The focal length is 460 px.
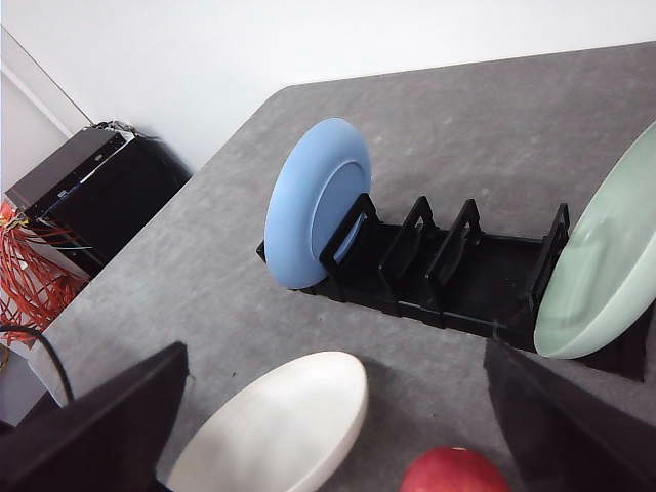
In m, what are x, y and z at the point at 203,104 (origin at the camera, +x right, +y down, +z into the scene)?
(-0.386, -0.407, 1.344)

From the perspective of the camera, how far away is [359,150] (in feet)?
1.67

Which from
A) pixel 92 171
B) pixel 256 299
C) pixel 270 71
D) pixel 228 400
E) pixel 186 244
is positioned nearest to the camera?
pixel 228 400

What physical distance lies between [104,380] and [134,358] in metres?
0.05

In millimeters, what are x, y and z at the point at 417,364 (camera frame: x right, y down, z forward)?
(78, 116, 450)

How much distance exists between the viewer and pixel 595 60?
63.0cm

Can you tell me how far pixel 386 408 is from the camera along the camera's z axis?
434 millimetres

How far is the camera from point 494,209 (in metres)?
0.54

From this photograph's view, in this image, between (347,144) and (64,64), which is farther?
(64,64)

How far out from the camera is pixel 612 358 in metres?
0.36

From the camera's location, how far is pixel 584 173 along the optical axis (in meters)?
0.51

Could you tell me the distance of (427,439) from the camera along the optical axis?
39.8cm

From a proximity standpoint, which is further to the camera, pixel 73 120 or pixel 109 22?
pixel 73 120

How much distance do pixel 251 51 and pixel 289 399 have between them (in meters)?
0.85

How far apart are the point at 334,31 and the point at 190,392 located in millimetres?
686

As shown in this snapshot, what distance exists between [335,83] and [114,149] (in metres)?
1.07

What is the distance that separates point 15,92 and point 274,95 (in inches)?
57.79

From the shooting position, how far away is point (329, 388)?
17.77 inches

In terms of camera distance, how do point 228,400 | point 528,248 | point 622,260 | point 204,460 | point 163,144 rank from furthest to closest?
point 163,144
point 228,400
point 528,248
point 204,460
point 622,260

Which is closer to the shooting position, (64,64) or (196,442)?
(196,442)

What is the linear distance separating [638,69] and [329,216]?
0.44 metres

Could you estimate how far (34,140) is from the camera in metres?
2.01

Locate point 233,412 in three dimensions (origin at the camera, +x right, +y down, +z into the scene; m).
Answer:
(-0.103, 0.167, 0.463)
